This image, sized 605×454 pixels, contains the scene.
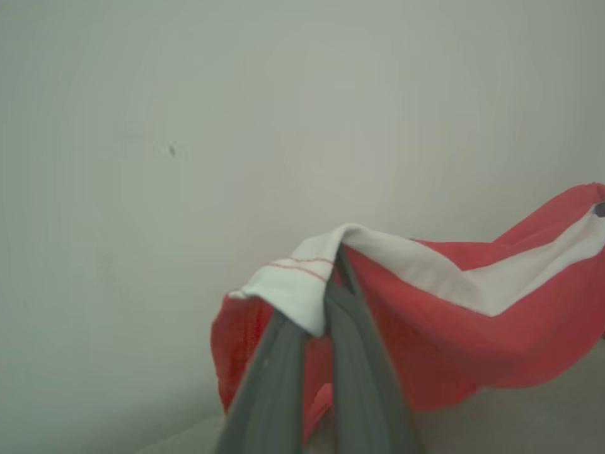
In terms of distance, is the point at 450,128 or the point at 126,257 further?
the point at 450,128

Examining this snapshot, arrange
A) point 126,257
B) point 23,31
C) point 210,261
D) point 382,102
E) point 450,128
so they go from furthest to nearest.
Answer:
point 450,128
point 382,102
point 210,261
point 126,257
point 23,31

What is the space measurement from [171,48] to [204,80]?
41 mm

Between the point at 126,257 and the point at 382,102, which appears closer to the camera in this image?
the point at 126,257

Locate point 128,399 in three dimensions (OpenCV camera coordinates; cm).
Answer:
(-22.8, 22.5, 38.7)

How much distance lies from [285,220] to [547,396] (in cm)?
35.8

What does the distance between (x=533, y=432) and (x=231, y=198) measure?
15.43 inches

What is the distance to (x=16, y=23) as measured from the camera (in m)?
0.260

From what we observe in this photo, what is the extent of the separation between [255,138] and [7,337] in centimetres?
34.6

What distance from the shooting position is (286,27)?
0.358m

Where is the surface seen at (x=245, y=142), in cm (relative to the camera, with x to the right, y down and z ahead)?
(-6.8, -10.2, 37.3)

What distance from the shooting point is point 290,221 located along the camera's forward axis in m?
0.428

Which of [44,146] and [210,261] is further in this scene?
[210,261]

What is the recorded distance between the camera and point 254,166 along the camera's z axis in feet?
1.264

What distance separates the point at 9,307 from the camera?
30.7cm

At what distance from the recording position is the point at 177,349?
0.400 meters

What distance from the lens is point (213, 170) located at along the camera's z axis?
0.365 m

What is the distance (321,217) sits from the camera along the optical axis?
0.448m

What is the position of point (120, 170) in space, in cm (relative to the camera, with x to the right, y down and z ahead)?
(-19.0, -5.9, 32.3)

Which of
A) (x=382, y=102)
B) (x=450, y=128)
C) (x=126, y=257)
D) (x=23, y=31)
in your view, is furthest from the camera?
(x=450, y=128)

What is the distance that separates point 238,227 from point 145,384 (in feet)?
0.791

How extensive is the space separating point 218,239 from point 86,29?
0.244 meters

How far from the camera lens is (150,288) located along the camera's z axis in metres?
0.366
